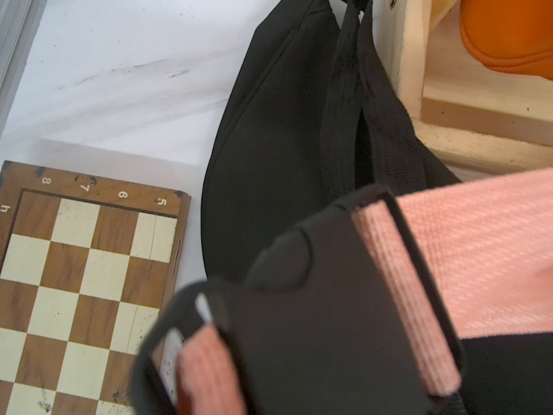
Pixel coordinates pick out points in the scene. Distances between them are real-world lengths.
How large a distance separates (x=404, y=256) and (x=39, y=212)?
21.0 cm

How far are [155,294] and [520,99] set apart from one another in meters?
0.287

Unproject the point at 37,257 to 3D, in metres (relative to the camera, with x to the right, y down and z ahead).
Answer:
(-0.147, 0.028, 0.182)

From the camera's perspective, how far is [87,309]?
18.2 cm

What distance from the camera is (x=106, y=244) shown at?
0.186 metres

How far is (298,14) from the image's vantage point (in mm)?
207

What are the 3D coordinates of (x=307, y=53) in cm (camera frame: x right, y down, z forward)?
(2.0, -9.9, 20.5)

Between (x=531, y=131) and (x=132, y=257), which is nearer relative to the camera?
(x=132, y=257)

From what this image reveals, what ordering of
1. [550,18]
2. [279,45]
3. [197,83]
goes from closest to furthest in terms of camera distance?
[550,18], [279,45], [197,83]

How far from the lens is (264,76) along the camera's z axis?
0.682 ft

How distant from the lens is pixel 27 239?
0.182m

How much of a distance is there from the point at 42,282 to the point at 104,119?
0.368ft

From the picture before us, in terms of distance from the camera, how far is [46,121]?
8.56 inches

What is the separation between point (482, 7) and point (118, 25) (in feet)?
0.842

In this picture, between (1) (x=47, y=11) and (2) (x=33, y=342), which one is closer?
(2) (x=33, y=342)

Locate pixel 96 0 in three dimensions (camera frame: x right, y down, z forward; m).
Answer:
(-0.148, -0.159, 0.228)

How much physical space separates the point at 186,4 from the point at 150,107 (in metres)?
0.087

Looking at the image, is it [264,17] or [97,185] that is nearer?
[97,185]

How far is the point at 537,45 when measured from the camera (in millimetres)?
163

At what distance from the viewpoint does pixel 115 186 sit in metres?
0.189

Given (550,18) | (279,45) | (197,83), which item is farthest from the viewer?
(197,83)

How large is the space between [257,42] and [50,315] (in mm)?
212

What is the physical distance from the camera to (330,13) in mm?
207
